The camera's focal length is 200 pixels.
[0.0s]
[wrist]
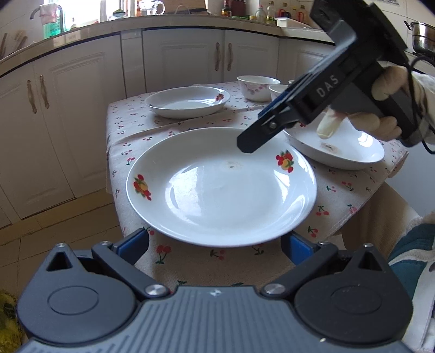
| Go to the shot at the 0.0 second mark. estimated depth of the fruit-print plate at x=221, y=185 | 8.3 in |
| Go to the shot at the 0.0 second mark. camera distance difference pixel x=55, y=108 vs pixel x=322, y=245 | 18.4 in |
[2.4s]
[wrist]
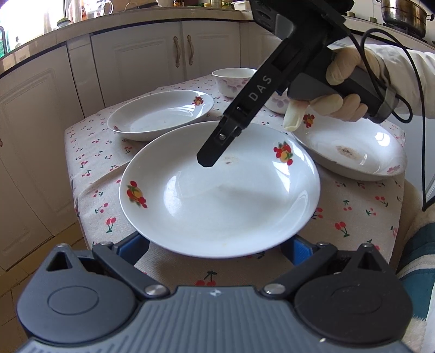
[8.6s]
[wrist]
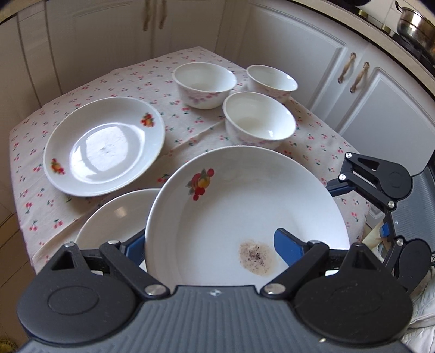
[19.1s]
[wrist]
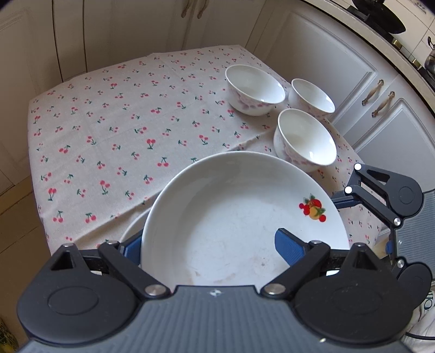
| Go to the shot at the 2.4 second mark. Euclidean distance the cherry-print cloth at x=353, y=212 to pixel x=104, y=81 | 30.2 in |
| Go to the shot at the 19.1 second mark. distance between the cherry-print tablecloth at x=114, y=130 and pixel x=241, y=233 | 8.5 in |
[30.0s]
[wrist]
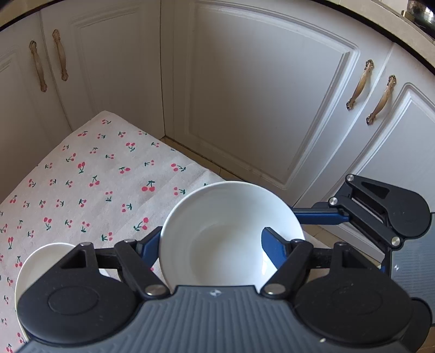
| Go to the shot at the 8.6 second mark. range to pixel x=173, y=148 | 10.7 in |
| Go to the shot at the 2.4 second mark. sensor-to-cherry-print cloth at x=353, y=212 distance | 6.4 in |
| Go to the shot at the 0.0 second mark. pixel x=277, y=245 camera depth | 6.0 in |
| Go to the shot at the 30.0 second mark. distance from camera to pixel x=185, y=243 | 5.7 in |
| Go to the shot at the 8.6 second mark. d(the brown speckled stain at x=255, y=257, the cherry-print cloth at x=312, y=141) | 10.9 in |
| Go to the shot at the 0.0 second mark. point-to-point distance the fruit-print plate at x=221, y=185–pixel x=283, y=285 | 6.1 in |
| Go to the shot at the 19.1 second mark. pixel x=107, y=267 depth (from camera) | 3.2 in |
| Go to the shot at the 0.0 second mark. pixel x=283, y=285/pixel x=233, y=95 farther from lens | Pixel x=233, y=95 |
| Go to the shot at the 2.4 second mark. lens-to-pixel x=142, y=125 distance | 12.5 in |
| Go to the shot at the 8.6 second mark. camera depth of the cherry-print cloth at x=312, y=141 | 13.5 in |
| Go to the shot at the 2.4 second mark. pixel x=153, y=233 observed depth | 5.1 in |
